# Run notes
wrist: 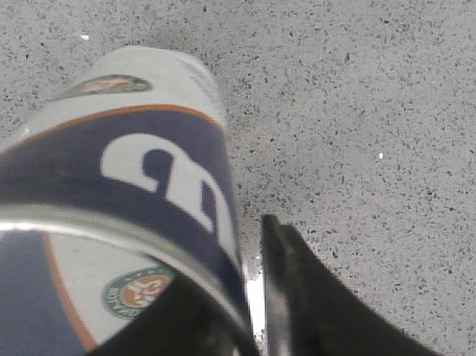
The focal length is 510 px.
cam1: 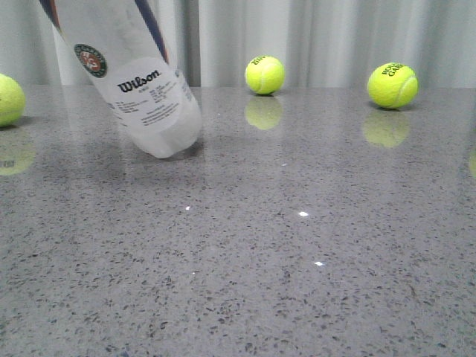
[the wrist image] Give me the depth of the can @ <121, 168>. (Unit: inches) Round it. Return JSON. {"result_in": 4}
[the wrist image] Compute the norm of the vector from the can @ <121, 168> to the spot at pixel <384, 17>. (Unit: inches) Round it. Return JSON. {"result_in": 10}
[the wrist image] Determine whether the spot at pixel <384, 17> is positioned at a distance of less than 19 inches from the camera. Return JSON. {"result": true}
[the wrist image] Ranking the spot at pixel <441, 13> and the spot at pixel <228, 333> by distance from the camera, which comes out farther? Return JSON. {"result": "spot at pixel <441, 13>"}
